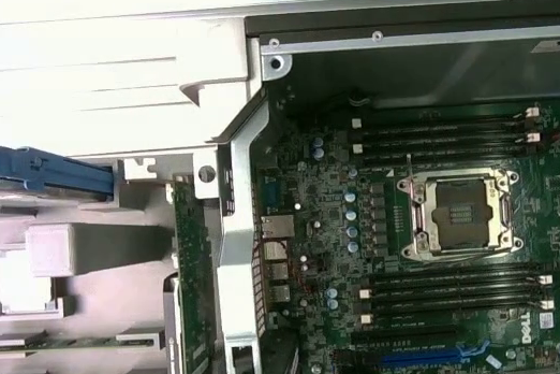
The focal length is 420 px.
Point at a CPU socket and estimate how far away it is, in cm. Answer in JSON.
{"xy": [460, 205], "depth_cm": 34.9}
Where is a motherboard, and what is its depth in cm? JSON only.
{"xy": [443, 247], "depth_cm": 34.9}
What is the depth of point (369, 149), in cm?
34.6
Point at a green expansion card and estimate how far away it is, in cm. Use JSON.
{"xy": [189, 290], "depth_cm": 30.0}
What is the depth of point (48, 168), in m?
0.25
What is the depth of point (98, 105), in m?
0.37
